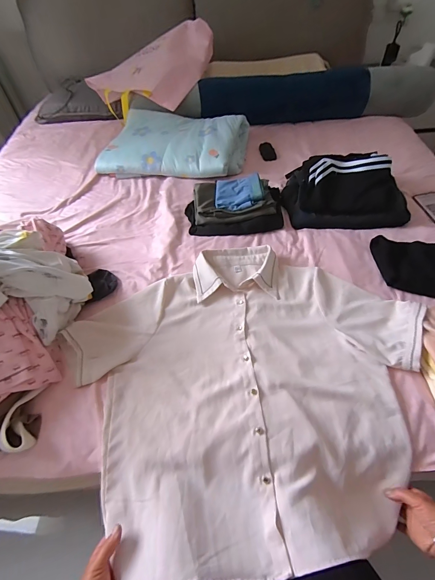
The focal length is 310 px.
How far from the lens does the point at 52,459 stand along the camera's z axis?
574mm

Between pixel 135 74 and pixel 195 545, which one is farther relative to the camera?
pixel 135 74

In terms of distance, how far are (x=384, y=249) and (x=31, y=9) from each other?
197.6 cm

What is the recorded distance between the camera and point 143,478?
21.24 inches

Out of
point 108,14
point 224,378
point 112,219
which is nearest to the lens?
point 224,378

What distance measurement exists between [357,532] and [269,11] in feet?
7.07

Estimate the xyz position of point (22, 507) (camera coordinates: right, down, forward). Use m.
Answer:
(-0.884, 0.985, 1.413)

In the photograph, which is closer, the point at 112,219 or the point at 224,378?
the point at 224,378

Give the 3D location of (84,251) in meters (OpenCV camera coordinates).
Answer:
(-0.386, -0.111, 0.903)

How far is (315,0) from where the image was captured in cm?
153.8

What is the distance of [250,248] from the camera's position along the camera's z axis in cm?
83.3

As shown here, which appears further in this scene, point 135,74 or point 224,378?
point 135,74

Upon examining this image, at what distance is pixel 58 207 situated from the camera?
3.507ft

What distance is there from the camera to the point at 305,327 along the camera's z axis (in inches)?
27.29

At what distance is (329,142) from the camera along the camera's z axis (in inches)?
48.35

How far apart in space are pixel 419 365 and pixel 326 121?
45.69 inches

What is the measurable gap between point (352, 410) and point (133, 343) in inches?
17.80

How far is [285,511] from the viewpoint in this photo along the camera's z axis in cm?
47.6

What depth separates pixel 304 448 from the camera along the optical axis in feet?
1.72

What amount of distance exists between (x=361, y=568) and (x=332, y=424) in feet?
0.64

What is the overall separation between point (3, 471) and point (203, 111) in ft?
4.50

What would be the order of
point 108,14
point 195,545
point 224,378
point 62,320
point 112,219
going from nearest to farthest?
1. point 195,545
2. point 224,378
3. point 62,320
4. point 112,219
5. point 108,14

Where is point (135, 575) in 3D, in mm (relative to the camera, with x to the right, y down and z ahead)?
(-119, 415, 453)
